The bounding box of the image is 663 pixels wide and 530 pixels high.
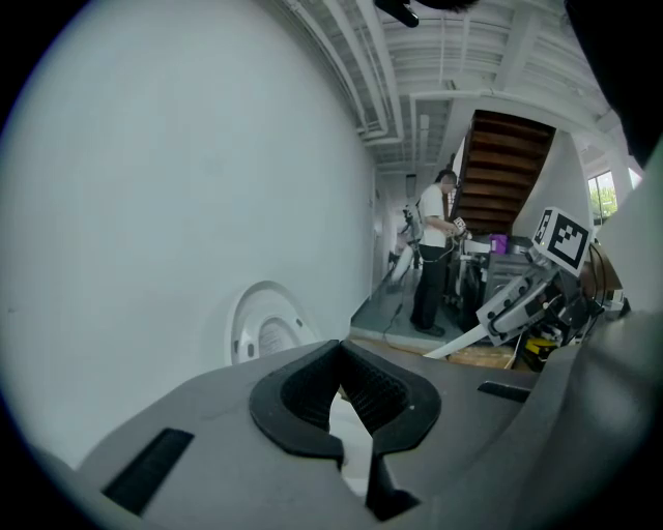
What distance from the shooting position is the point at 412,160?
232.5cm

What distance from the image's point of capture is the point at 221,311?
0.449 metres

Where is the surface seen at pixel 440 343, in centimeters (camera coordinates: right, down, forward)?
(100.4, 75.4, 124.0)

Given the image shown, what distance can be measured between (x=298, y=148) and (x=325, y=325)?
118.9 centimetres

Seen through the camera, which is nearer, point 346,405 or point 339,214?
point 346,405

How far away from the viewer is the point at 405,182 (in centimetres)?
304.9

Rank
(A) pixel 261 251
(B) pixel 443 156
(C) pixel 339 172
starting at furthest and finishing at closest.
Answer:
(B) pixel 443 156 > (C) pixel 339 172 > (A) pixel 261 251

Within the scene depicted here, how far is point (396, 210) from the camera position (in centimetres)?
412.4

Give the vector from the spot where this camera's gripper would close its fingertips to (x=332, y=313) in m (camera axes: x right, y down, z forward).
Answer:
(-0.035, 0.340, 1.117)

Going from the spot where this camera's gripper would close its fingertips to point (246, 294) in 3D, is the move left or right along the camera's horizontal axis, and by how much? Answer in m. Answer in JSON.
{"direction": "left", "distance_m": 0.298}

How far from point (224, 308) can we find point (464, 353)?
69.08 inches

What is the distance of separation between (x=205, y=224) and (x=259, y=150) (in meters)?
0.381

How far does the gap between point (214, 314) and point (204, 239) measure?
9.50 inches

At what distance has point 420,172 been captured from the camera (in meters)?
2.637

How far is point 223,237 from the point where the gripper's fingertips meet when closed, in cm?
53.1

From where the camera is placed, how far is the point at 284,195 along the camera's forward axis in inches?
27.28

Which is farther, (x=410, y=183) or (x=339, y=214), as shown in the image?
(x=410, y=183)

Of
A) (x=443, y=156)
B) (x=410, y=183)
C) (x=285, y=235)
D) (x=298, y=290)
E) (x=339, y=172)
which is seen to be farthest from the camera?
(x=410, y=183)

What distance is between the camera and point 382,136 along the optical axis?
5.418ft

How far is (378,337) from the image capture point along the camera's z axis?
1509 millimetres

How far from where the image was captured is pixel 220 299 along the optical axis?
1.465 ft

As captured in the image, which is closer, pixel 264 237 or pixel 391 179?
pixel 264 237

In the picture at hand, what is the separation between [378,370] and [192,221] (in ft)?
1.812

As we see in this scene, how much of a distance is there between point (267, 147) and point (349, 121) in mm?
1374

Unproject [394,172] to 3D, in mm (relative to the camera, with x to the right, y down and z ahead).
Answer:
(1176, -1848, 2777)

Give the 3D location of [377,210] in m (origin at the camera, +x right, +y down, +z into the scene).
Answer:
(0.741, -0.946, 2.628)

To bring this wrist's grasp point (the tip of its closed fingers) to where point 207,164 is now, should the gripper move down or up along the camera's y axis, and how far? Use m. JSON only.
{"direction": "up", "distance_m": 0.369}
